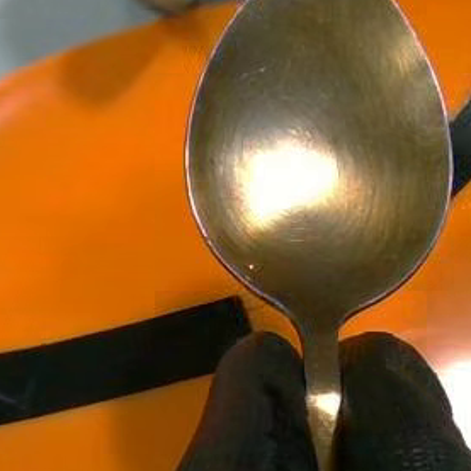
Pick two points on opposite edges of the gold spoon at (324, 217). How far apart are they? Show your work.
Real size ~ 4.1 cm
Opposite edges: (186, 156), (423, 262)
Size in the image = sqrt((423 - 186)**2 + (262 - 156)**2) = 260 px
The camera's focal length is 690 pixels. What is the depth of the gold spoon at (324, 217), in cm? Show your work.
Distance = focal length * real size / size in the image = 690 * 4.1 / 260 = 10.9 cm
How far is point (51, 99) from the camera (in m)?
0.179
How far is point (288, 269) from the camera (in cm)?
10.9
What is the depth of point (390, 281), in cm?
10.8
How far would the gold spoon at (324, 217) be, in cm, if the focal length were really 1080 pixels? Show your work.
Distance = focal length * real size / size in the image = 1080 * 4.1 / 260 = 17.0 cm
